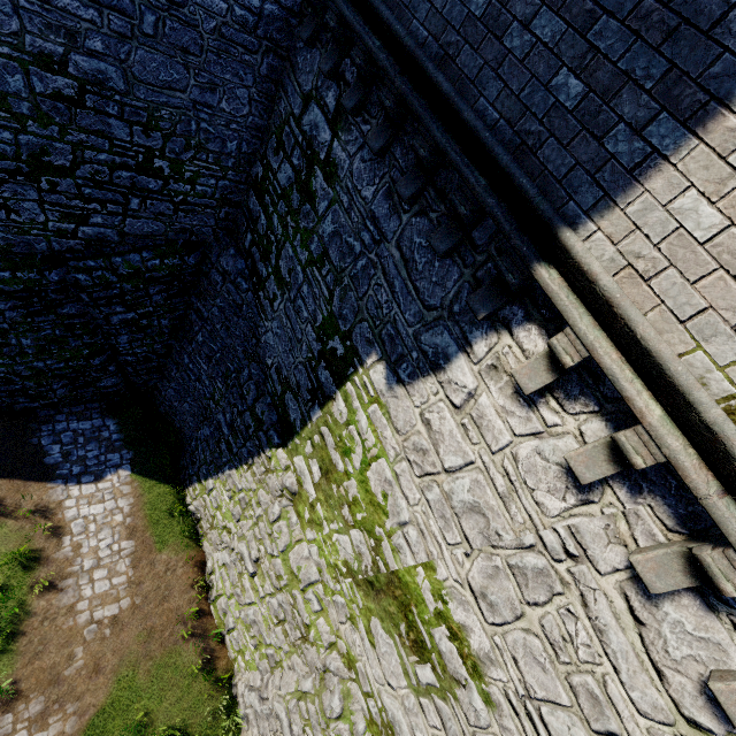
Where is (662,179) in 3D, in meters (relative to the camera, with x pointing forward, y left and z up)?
(2.66, -2.13, 1.36)

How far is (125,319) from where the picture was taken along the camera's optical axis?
34.1ft

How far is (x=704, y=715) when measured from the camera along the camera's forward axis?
3.19m

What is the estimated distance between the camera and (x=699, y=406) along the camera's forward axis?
2578 mm

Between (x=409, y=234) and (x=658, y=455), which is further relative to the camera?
(x=409, y=234)

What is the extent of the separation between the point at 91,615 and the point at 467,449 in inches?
446

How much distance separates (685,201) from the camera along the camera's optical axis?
2574mm

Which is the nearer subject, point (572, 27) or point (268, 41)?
point (572, 27)

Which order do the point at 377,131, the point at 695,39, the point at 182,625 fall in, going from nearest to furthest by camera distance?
1. the point at 695,39
2. the point at 377,131
3. the point at 182,625

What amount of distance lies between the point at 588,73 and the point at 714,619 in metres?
4.60

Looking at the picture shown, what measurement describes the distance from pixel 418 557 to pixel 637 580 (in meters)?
3.05

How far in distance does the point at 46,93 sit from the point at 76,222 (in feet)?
8.90

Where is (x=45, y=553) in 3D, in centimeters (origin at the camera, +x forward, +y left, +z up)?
(990, 868, -500)

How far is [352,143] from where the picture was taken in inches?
236

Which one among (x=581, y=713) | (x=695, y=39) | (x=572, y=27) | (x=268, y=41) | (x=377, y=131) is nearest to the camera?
(x=695, y=39)

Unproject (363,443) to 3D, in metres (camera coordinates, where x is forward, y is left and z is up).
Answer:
(6.55, 0.07, -1.34)

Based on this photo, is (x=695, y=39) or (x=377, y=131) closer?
(x=695, y=39)

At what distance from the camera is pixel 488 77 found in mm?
3590

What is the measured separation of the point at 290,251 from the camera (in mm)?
7887

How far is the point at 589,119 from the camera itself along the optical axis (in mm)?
2971

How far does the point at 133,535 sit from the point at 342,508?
307 inches

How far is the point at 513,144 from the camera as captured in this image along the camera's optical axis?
3465 millimetres

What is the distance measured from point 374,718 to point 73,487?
10.2 metres
